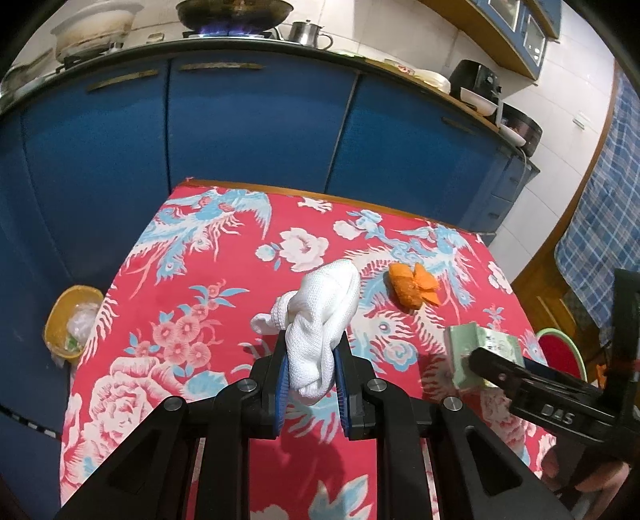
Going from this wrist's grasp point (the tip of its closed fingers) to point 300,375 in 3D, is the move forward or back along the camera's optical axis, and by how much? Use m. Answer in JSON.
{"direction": "back", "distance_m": 0.033}

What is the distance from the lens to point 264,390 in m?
0.075

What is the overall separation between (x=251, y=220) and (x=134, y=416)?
0.252m

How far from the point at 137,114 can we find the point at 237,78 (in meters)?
0.199

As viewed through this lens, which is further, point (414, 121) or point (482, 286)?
point (414, 121)

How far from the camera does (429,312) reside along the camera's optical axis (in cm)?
25.3

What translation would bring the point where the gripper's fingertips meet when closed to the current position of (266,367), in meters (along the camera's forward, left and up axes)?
(-0.041, 0.019, -0.002)

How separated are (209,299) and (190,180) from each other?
9.46 inches

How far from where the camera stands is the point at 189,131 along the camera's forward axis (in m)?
0.375

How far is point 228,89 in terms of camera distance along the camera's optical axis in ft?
1.127

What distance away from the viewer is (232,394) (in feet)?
0.233

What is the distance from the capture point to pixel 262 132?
1.438ft

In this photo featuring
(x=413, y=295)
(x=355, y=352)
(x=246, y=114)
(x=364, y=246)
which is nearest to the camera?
(x=355, y=352)

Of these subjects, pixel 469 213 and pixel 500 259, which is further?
pixel 500 259

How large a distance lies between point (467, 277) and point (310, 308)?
313 millimetres

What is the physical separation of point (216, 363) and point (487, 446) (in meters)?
0.180

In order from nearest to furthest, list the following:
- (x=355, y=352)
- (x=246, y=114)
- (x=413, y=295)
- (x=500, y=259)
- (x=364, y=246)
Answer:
(x=355, y=352)
(x=413, y=295)
(x=364, y=246)
(x=246, y=114)
(x=500, y=259)

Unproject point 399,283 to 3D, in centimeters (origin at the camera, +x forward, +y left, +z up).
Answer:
(24.4, -8.7, -1.0)

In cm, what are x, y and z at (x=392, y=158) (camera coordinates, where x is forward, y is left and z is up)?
(59.6, -20.9, 31.3)

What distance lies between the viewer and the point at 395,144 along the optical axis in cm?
56.4

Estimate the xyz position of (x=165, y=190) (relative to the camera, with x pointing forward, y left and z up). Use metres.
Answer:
(0.437, 0.320, 0.177)

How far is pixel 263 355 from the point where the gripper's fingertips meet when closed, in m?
0.074

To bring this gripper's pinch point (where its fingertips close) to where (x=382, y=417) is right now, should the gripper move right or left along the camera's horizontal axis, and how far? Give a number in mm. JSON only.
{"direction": "right", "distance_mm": 21}

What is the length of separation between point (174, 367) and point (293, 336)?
0.400 ft

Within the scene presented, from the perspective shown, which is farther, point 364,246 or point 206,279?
point 364,246

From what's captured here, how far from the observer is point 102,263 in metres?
0.469

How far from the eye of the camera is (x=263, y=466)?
126mm
